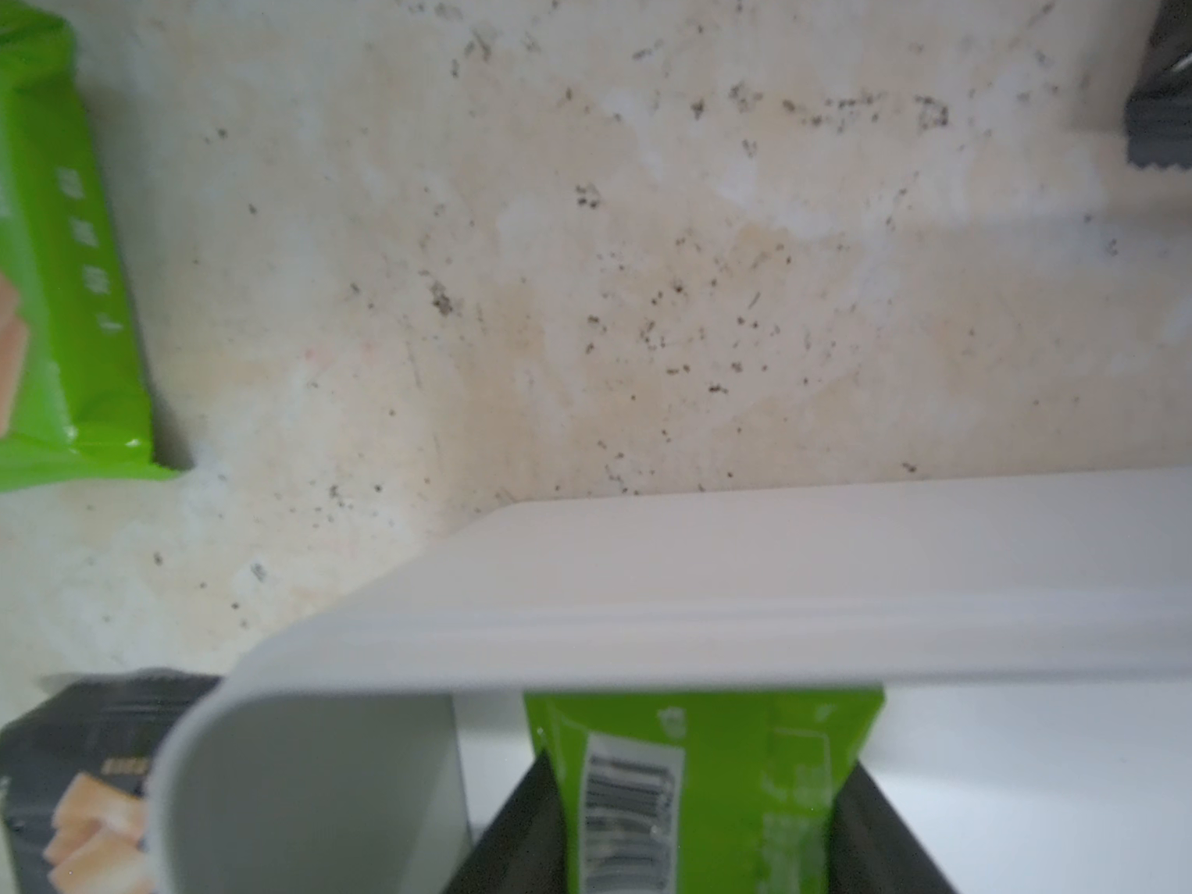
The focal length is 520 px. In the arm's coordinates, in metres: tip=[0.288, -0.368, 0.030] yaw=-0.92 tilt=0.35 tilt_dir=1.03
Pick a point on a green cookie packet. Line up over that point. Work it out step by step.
Green cookie packet: at (723, 735)
Spot straight below the gripper: (670, 741)
Error right in the picture ≈ 0.010 m
Error up in the picture ≈ 0.019 m
Picture right, in the arm's axes = (cos(yaw), sin(yaw)) = (cos(-0.92), sin(-0.92)) = (0.606, -0.796)
Picture up, in the arm's axes = (-sin(yaw), cos(yaw)) = (0.796, 0.606)
Move = error right × picture right + error up × picture up = 0.010 × (0.606, -0.796) + 0.019 × (0.796, 0.606) = (0.021, 0.004) m
Target = tip + move = (0.288, -0.368) + (0.021, 0.004) = (0.309, -0.364) m
Distance to move = √(0.021² + 0.004²) = 0.021 m
Lined up before the move (within 0.02 m)? 0.021 ≥ 0.02, so no
